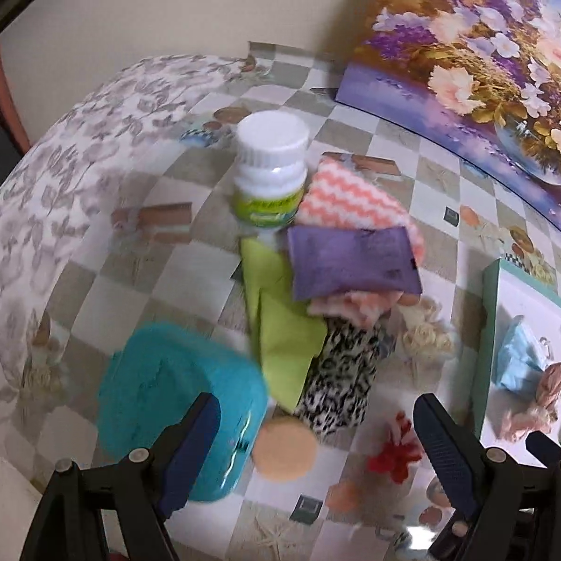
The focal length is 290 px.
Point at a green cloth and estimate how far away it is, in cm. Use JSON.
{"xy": [283, 337], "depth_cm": 19.9}
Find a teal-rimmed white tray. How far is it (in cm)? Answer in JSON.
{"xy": [490, 327], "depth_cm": 23.6}
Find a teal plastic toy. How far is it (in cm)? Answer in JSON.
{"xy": [175, 406], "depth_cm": 11.6}
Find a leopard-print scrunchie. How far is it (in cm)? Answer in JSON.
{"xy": [338, 378], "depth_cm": 19.1}
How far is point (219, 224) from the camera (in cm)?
24.2
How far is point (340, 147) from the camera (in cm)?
29.8
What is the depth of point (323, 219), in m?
0.225
